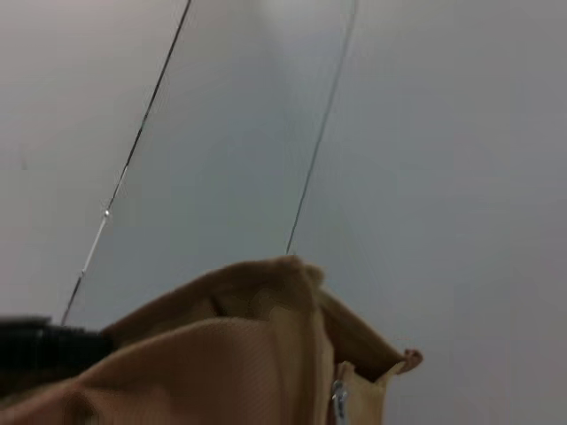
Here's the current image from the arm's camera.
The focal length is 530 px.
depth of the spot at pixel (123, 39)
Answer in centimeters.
The z-distance from the camera to the spot at pixel (123, 39) is 96.9 centimeters.
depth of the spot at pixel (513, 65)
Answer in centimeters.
The z-distance from the camera to the spot at pixel (513, 65) is 62.9 centimeters.
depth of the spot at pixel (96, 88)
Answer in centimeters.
The z-distance from the camera to the spot at pixel (96, 88) is 93.3 centimeters.
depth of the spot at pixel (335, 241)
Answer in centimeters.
The z-distance from the camera to the spot at pixel (335, 241) is 67.4 centimeters.
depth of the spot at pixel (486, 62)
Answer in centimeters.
The z-distance from the camera to the spot at pixel (486, 62) is 65.0 centimeters.
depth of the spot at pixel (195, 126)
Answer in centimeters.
The z-distance from the camera to the spot at pixel (195, 126) is 92.3 centimeters.
